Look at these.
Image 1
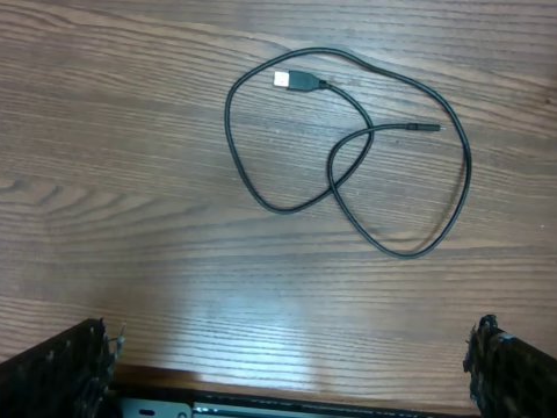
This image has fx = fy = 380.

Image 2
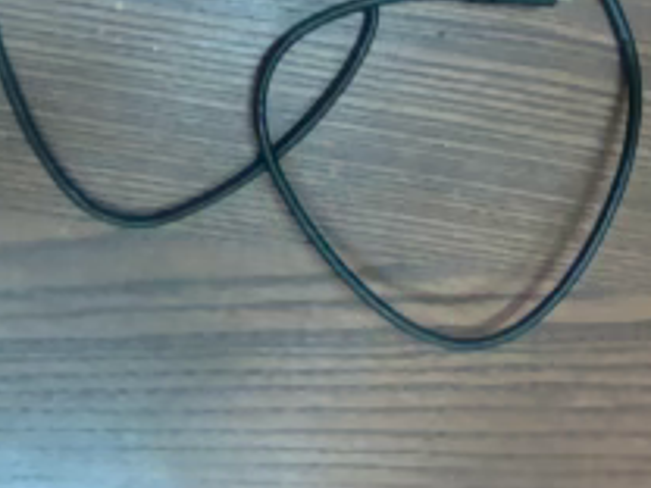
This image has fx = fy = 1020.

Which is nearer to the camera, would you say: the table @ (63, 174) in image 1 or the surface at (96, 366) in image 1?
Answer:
That would be the surface at (96, 366) in image 1.
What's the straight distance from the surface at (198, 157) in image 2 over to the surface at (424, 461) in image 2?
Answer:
Close to 0.149 m.
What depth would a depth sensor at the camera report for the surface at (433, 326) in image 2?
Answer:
It's about 0.398 m away.
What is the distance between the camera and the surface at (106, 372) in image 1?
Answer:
That's 0.099 m.
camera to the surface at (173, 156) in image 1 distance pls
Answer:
0.364 m from the camera.
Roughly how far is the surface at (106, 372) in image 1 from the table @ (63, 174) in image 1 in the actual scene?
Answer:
Around 0.324 m.
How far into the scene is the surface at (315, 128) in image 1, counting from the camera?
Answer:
I'd say 0.358 m.
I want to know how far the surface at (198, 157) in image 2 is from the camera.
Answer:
Somewhere near 0.367 m.
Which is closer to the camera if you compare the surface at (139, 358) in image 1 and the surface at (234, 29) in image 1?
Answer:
The surface at (234, 29) in image 1, by the look of it.
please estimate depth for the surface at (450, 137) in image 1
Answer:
Maybe 0.358 m.
